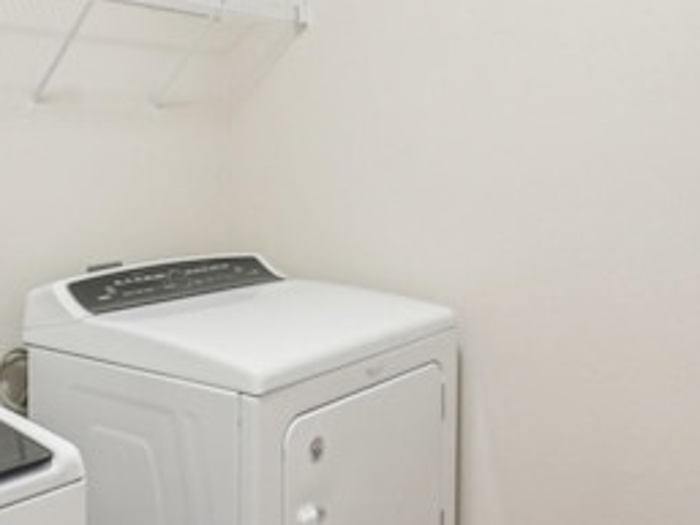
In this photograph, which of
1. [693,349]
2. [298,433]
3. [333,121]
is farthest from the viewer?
[333,121]

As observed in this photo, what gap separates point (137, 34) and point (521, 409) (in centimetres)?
147

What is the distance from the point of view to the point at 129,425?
69.3 inches

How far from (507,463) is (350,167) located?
90 centimetres

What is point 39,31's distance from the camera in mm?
2075

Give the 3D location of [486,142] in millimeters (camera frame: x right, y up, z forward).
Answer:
(343, 313, 2194)

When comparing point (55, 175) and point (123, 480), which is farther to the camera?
point (55, 175)

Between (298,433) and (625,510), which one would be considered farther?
(625,510)

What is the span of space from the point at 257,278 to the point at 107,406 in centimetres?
69

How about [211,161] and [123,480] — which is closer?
[123,480]

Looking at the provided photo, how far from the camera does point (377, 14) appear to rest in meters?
2.33

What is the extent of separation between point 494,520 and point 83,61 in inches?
64.2

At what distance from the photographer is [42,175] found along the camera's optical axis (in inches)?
83.5

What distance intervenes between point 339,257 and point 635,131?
35.0 inches

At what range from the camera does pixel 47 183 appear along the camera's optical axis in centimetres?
214

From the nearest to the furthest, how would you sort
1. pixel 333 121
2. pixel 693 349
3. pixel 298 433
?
pixel 298 433 → pixel 693 349 → pixel 333 121

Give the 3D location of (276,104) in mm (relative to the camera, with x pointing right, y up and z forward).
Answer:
(-232, 489, 2555)

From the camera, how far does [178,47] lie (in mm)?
2507

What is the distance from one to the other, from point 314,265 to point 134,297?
68 cm

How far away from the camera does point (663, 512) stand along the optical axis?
2.05 m

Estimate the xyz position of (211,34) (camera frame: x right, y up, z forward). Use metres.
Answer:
(-0.44, 0.73, 2.60)

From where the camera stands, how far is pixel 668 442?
80.1 inches

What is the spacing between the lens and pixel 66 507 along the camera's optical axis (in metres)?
1.26
